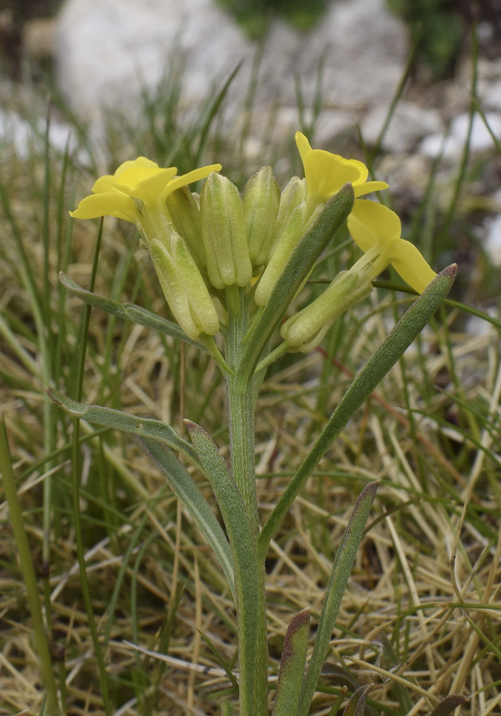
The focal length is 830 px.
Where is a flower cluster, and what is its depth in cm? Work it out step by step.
Pixel: (251, 236)
Edges: (71, 213), (434, 273)
Apparent span = √((434 − 71)² + (273 − 213)²) = 368 px
Real span ≈ 3.4 cm
Distance = focal length × real span / apparent span = 830 × 3.4 / 368 = 7.7 cm
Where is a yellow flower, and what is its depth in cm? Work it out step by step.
Pixel: (157, 234)
Edges: (121, 164), (210, 334)
Apparent span = √((210 − 121)² + (334 − 164)²) = 192 px
Real span ≈ 1.7 cm
Distance = focal length × real span / apparent span = 830 × 1.7 / 192 = 7.3 cm
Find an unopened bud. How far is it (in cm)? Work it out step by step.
Pixel: (225, 233)
Edges: (214, 172), (230, 285)
Apparent span = √((230 − 214)² + (285 − 172)²) = 114 px
Real span ≈ 1.0 cm
Distance = focal length × real span / apparent span = 830 × 1.0 / 114 = 7.3 cm
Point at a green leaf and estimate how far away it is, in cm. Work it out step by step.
Pixel: (363, 390)
Edges: (258, 545), (454, 263)
Apparent span = √((454 − 258)² + (545 − 263)²) = 343 px
Real span ≈ 3.0 cm
Distance = focal length × real span / apparent span = 830 × 3.0 / 343 = 7.3 cm
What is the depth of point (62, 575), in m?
0.111
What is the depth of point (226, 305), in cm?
7.8
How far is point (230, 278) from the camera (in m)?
0.075
